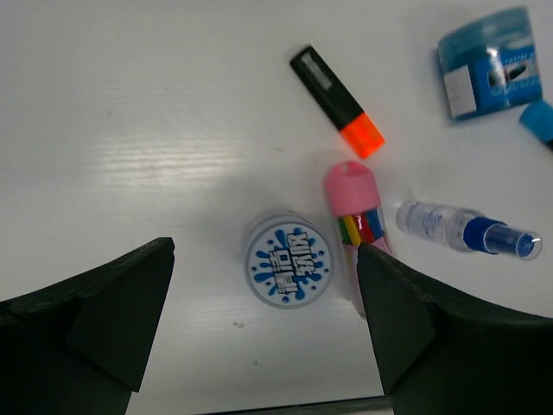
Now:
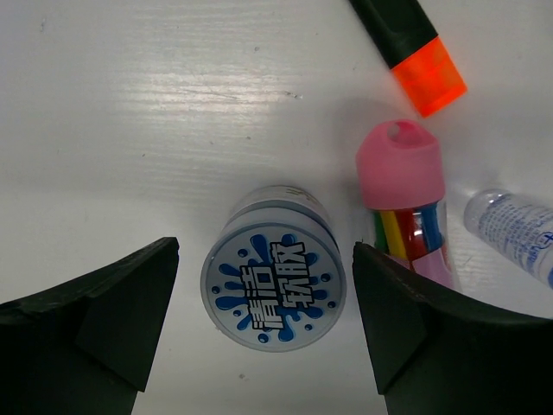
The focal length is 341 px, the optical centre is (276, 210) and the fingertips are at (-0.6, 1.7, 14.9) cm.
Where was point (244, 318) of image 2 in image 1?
[273, 287]
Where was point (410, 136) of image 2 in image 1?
[355, 169]
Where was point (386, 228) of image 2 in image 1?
[347, 227]
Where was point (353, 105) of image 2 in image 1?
[318, 153]
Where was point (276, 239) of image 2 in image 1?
[289, 232]
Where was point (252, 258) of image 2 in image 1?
[276, 245]
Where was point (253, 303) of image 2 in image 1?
[278, 276]
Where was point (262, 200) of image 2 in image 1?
[270, 214]
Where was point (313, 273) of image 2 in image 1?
[313, 251]
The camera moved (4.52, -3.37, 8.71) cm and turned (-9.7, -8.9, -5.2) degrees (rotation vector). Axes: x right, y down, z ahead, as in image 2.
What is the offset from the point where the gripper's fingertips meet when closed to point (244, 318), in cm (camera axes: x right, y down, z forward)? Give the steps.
Same point in image 1: (273, 287)
Lens distortion: small
Corrected for the turn = (273, 287) rotated by (9.7, 8.9, 5.2) degrees = (322, 230)
Parallax in y = 230 - 318 = -88 px
Pixels from centre = 230 - 210 = 20 px
Depth = (focal length * move down - pixels from centre * move ahead) / parallax = (341 * (-3.37) - 20 * 8.71) / (-88) = (-1149.17 - 174.2) / (-88) = -1323.37 / (-88) = 15.0 cm
Right of the camera = (x - centre x) * depth / focal length = (244 - 276) * 15.0 / 341 = -1.4 cm
Down from the camera = (y - centre y) * depth / focal length = (318 - 210) * 15.0 / 341 = 4.8 cm
From the fingertips = (right, down, depth) - fingertips = (-1.4, 4.8, 15.0) - (-0.6, 1.7, 14.9) = (-0.8, 3.1, 0.1) cm
Between the fingers? no
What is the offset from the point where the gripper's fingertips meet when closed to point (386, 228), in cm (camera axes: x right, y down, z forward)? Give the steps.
Same point in image 1: (347, 227)
Lens distortion: small
Corrected for the turn = (347, 227) rotated by (9.7, 8.9, 5.2) degrees = (406, 178)
Parallax in y = 178 - 228 = -50 px
Pixels from centre = 178 - 210 = -32 px
Depth = (focal length * move down - pixels from centre * move ahead) / parallax = (341 * (-3.37) - (-32) * 8.71) / (-50) = (-1149.17 - (-278.72)) / (-50) = -870.45 / (-50) = 17.4 cm
Right of the camera = (x - centre x) * depth / focal length = (386 - 276) * 17.4 / 341 = 5.6 cm
Down from the camera = (y - centre y) * depth / focal length = (228 - 210) * 17.4 / 341 = 0.9 cm
From the fingertips = (right, down, depth) - fingertips = (5.6, 0.9, 17.4) - (-0.6, 1.7, 14.9) = (6.2, -0.8, 2.5) cm
Between the fingers? no
